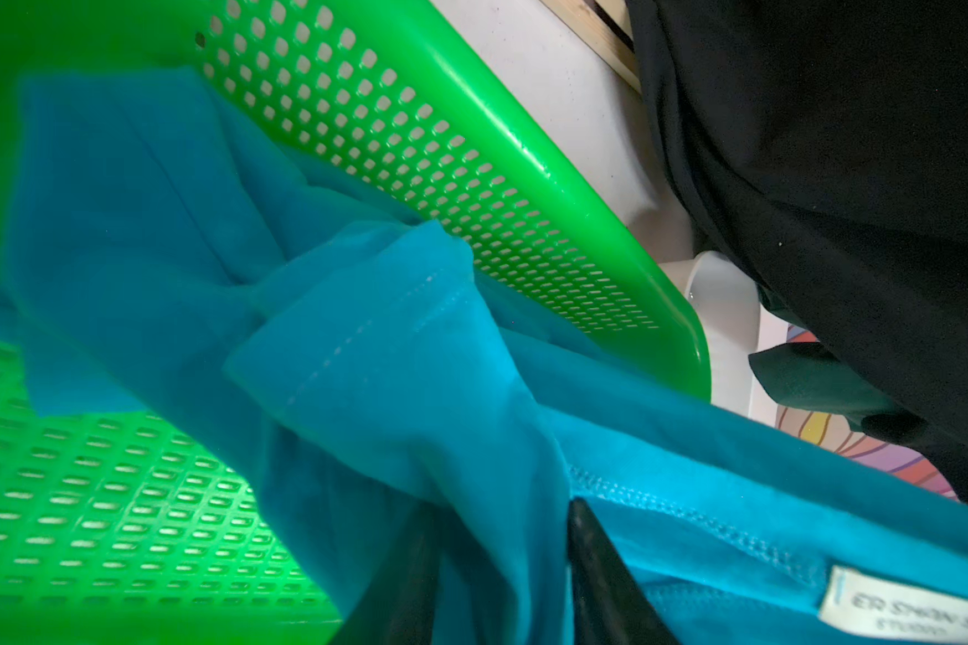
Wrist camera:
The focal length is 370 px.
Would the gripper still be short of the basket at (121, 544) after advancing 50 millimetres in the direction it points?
no

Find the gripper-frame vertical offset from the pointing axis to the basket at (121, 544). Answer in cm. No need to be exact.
down by 6 centimetres

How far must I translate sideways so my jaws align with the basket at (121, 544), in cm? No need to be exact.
left by 15 centimetres

